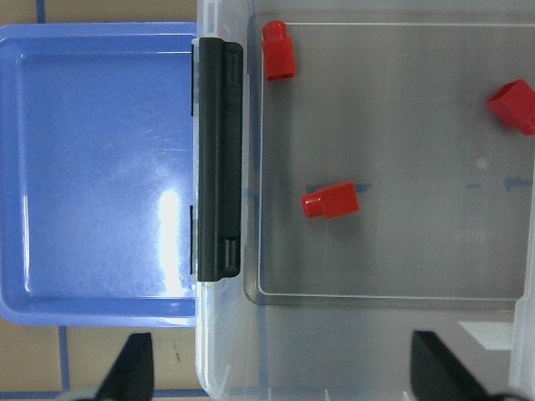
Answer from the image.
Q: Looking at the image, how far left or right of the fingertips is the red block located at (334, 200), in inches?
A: About 2.9 in right.
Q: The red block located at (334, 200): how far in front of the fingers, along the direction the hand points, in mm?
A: Still 285 mm.
